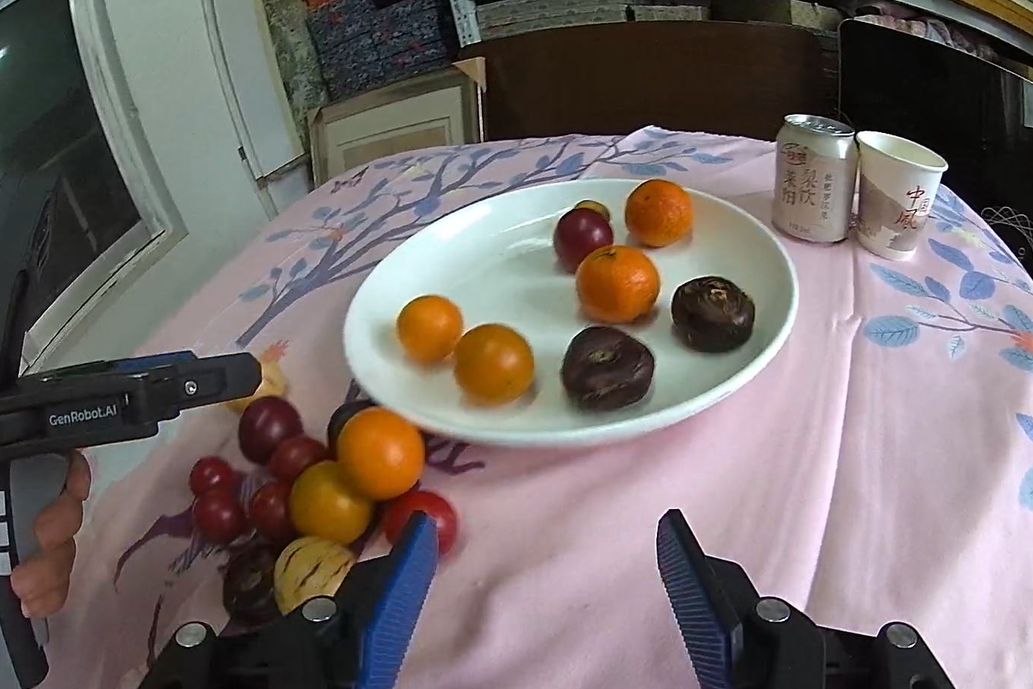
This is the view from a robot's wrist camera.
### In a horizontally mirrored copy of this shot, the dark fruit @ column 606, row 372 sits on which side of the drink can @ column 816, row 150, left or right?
Right

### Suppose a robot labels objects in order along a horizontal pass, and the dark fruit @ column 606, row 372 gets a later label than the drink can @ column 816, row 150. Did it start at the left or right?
Right

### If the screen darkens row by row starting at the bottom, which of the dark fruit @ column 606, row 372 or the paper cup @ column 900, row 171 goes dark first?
The dark fruit

